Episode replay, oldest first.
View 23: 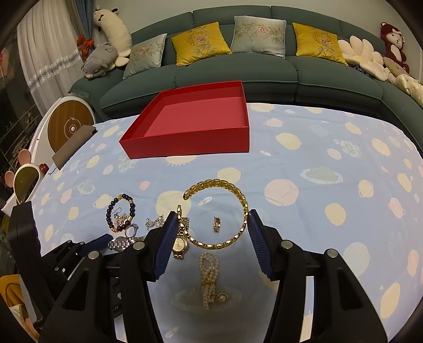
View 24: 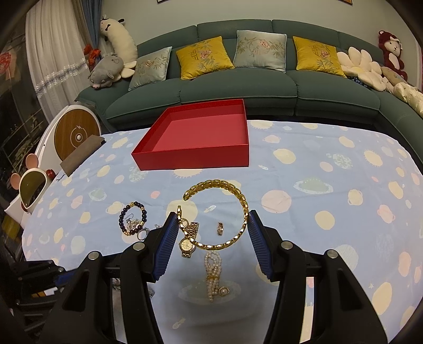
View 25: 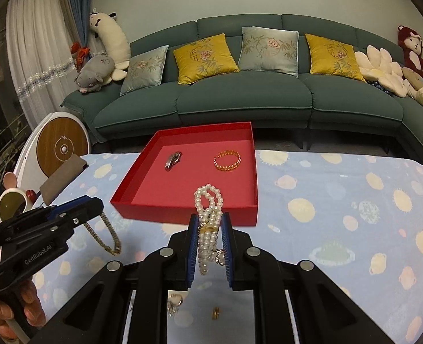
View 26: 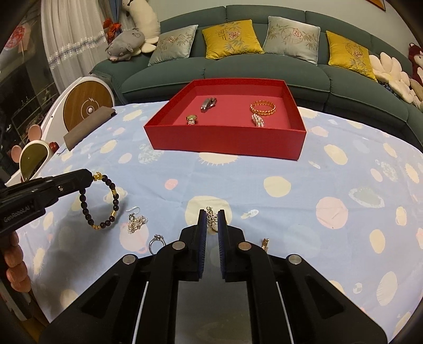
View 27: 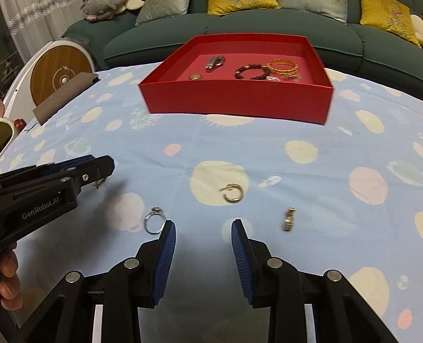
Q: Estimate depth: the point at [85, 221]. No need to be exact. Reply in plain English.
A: In this image, the depth of the point at [85, 221] is roughly 18 centimetres.
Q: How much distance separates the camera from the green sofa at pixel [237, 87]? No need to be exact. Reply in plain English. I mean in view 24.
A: The photo places the green sofa at pixel [237, 87] at a depth of 82 centimetres.
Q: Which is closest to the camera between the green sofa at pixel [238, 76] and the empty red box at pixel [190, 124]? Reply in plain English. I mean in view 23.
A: For the green sofa at pixel [238, 76] versus the empty red box at pixel [190, 124], closer to the camera is the empty red box.
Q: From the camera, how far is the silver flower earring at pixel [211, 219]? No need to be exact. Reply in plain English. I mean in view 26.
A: The silver flower earring at pixel [211, 219] sits 17 centimetres from the camera.
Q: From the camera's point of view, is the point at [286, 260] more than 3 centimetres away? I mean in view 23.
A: yes
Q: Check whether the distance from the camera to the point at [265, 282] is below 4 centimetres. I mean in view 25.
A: no
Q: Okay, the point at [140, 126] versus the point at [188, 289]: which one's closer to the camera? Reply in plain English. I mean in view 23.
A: Looking at the point at [140, 126] and the point at [188, 289], what sits nearer the lens is the point at [188, 289].
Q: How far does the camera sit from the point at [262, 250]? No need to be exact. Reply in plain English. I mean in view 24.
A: The photo places the point at [262, 250] at a depth of 8 centimetres.
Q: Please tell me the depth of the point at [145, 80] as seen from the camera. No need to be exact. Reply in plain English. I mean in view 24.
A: Measured from the camera, the point at [145, 80] is 118 centimetres away.
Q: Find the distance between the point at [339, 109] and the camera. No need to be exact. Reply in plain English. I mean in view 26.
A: Relative to the camera, the point at [339, 109] sits at a depth of 65 centimetres.
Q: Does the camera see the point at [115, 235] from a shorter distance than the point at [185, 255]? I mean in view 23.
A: no
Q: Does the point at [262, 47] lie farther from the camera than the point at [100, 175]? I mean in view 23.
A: yes
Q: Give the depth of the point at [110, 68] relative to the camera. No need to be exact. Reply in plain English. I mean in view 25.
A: The distance between the lens and the point at [110, 68] is 109 centimetres.
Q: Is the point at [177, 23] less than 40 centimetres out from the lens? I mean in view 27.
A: no
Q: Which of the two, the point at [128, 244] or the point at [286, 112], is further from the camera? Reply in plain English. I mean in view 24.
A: From the camera's viewpoint, the farther of the point at [128, 244] and the point at [286, 112] is the point at [286, 112].
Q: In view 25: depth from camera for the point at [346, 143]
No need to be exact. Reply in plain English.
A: The z-distance from the camera to the point at [346, 143] is 91 centimetres.
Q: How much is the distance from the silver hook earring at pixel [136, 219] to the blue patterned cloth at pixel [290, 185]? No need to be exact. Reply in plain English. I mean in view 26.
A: The distance from the silver hook earring at pixel [136, 219] to the blue patterned cloth at pixel [290, 185] is 20 centimetres.
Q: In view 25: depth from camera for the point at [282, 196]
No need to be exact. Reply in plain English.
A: In camera coordinates, the point at [282, 196] has a depth of 28 centimetres.
